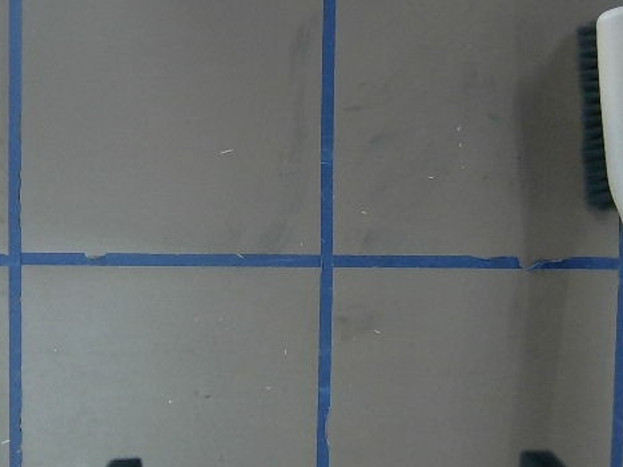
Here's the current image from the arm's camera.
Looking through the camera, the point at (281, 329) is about 49 cm away.
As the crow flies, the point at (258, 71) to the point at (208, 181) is 9 cm.
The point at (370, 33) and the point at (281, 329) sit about 24 cm from each other.
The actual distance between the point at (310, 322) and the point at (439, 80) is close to 21 cm.
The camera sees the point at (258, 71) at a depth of 48 cm.
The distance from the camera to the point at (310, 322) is 49 cm.
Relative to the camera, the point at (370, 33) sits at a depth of 48 cm.
